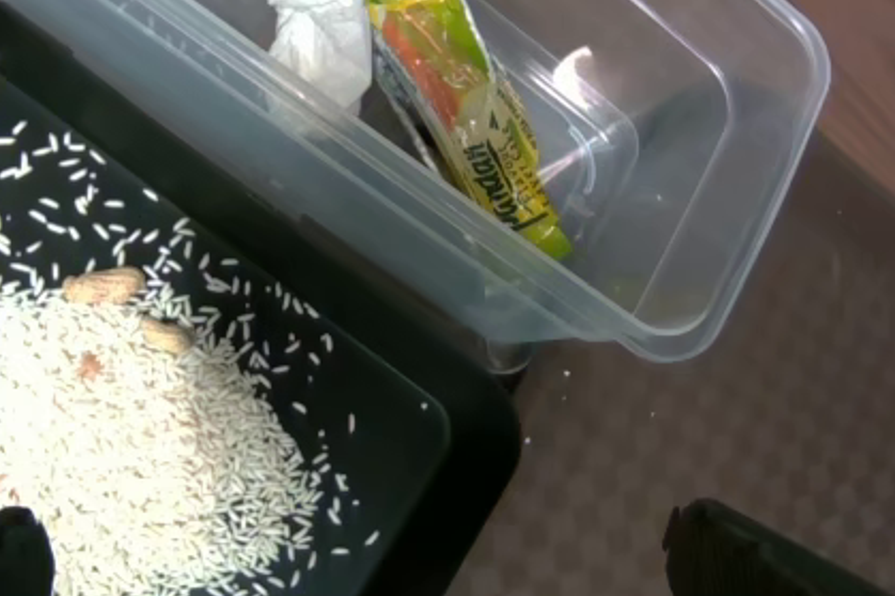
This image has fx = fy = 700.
If I wanted my jaws lined up with the black bin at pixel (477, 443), how far would I slide sideways (inches)? Return JSON. Positive means left. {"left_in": -1.9}
Along the viewing direction, how far away is the crumpled white tissue (inches)? Return JSON. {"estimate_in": 10.0}
If the end effector should aim straight at the crumpled white tissue, what in-plane move is needed (inches)? Return JSON. Use signs: + is left and up. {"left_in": 0.7, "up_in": 2.2}
lateral offset of the yellow-green snack wrapper from the gripper fingers (inches)? Return JSON. Positive means left. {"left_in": -1.8}
In camera terms, does the TCP go up or down to point at the yellow-green snack wrapper? Return JSON. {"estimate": "up"}
distance camera the yellow-green snack wrapper
Answer in inches. Return JSON. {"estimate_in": 10.9}
